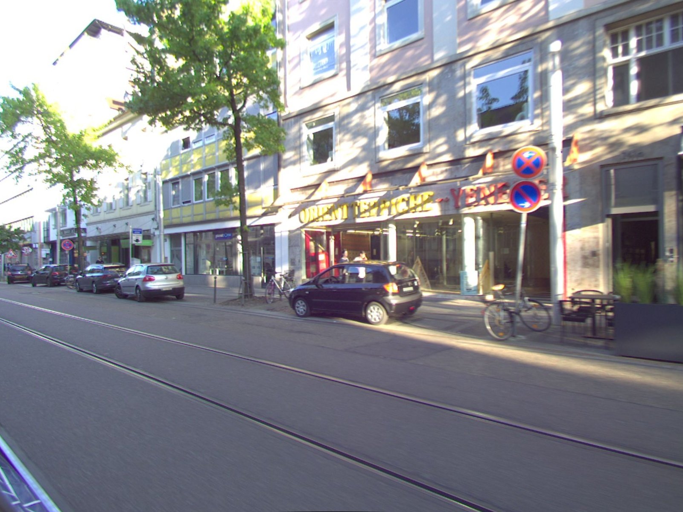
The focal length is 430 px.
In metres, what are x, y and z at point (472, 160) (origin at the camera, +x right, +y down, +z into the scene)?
(4.14, -2.96, 13.56)

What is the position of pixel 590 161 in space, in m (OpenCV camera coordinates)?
(6.58, -2.43, 11.36)

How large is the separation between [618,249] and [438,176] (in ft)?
18.3

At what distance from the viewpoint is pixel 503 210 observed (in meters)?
13.3

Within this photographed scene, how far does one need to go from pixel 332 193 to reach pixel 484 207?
641cm

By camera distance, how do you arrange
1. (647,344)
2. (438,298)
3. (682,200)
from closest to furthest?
(647,344), (682,200), (438,298)

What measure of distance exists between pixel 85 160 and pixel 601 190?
2363 cm

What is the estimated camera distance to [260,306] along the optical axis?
571 inches

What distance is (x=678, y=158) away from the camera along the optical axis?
33.5 feet

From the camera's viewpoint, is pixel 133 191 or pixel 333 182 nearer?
pixel 333 182

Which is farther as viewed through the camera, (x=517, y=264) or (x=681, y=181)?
(x=517, y=264)

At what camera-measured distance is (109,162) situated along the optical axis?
80.6 ft

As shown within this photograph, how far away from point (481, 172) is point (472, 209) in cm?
132

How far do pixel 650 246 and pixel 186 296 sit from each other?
21.0 metres

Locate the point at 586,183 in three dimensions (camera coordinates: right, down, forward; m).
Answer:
(6.51, -1.87, 11.43)

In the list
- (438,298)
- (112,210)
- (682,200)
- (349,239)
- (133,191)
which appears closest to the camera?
(682,200)

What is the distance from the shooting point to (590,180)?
11.4 m

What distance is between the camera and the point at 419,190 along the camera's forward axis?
1475 centimetres

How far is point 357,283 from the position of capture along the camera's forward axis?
34.0 feet

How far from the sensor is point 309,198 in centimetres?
1831

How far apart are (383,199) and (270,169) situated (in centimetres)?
677

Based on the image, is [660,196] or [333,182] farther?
[333,182]

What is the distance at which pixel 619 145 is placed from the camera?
10.9 meters
